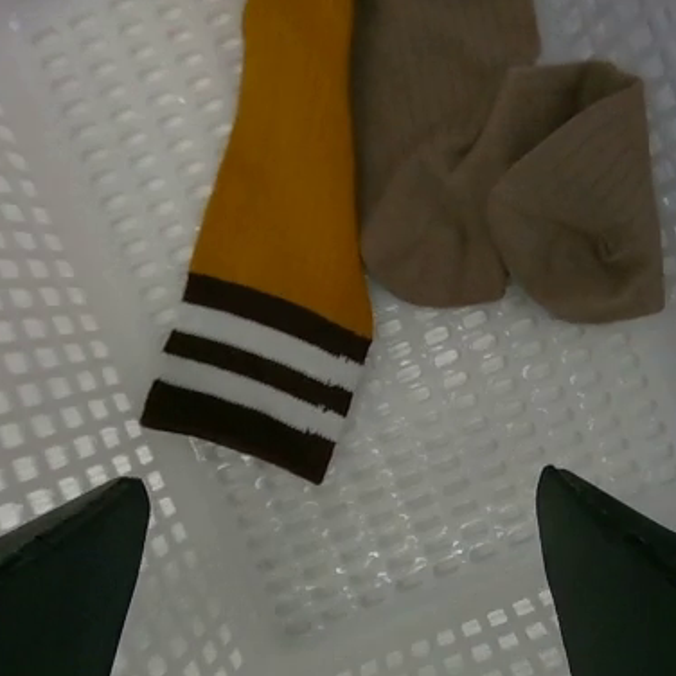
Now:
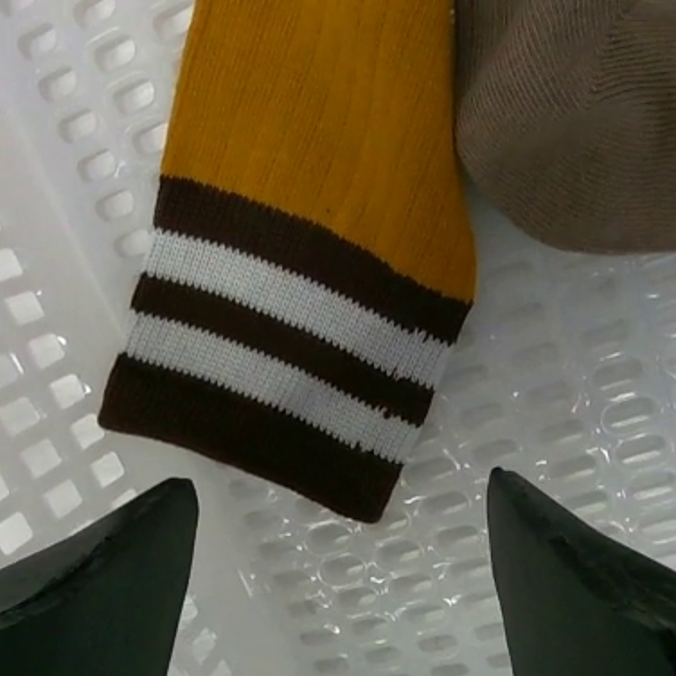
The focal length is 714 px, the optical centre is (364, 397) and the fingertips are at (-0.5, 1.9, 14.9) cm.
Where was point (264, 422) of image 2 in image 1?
[247, 419]
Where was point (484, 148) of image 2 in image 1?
[374, 252]
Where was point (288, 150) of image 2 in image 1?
[265, 257]
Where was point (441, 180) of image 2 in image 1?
[352, 270]
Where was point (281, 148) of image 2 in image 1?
[261, 256]
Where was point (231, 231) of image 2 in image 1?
[231, 303]
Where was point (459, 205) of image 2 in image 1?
[362, 283]
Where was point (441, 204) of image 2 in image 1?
[352, 283]
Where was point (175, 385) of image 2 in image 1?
[191, 399]
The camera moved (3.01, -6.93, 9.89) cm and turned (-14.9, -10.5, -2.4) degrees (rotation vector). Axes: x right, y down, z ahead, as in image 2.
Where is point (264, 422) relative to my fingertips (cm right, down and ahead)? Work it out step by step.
In image 1: (247, 419)
Lens distortion: small
With the camera's turn undone = (247, 419) rotated by (14.9, 10.5, 2.4) degrees = (381, 229)
Disparity in y = 229 − 422 = -193 px
Pixels from centre = 229 − 397 = -168 px
Depth = (focal length × move down − pixels from centre × move ahead) ÷ disparity = (714 × (-6.93) − (-168) × 9.89) ÷ (-193) = (-4948.02 − (-1661.52)) ÷ (-193) = -3286.5 ÷ (-193) = 17.0 cm
Right of the camera = (x − centre x) × depth ÷ focal length = (264 − 364) × 17.0 ÷ 714 = -2.4 cm
Down from the camera = (y − centre y) × depth ÷ focal length = (422 − 397) × 17.0 ÷ 714 = 0.6 cm
From the fingertips = (right, down, depth) − fingertips = (-2.4, 0.6, 17.0) − (-0.5, 1.9, 14.9) = (-1.9, -1.3, 2.1) cm
Between the fingers? no
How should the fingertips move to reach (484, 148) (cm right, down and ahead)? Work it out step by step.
In image 1: (374, 252)
Lens distortion: small
With the camera's turn undone = (374, 252) rotated by (14.9, 10.5, 2.4) degrees = (526, 40)
Disparity in y = 40 − 148 = -108 px
Pixels from centre = 40 − 397 = -357 px
Depth = (focal length × move down − pixels from centre × move ahead) ÷ disparity = (714 × (-6.93) − (-357) × 9.89) ÷ (-108) = (-4948.02 − (-3530.73)) ÷ (-108) = -1417.29 ÷ (-108) = 13.1 cm
Right of the camera = (x − centre x) × depth ÷ focal length = (484 − 364) × 13.1 ÷ 714 = 2.2 cm
Down from the camera = (y − centre y) × depth ÷ focal length = (148 − 397) × 13.1 ÷ 714 = -4.6 cm
From the fingertips = (right, down, depth) − fingertips = (2.2, -4.6, 13.1) − (-0.5, 1.9, 14.9) = (2.7, -6.5, -1.8) cm
Between the fingers? no
